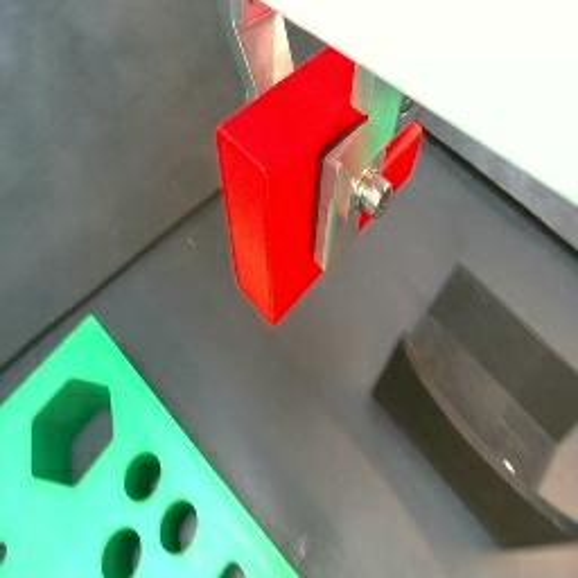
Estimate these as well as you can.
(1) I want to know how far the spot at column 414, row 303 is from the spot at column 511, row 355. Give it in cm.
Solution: I'd say 8.0cm.
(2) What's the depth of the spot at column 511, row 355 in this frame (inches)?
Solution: Its depth is about 10.8in.
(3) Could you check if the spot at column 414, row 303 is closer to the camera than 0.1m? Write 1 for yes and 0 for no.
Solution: 0
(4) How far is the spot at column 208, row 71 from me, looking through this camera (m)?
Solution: Around 0.337m.
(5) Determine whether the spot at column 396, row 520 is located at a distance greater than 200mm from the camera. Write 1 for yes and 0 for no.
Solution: 1
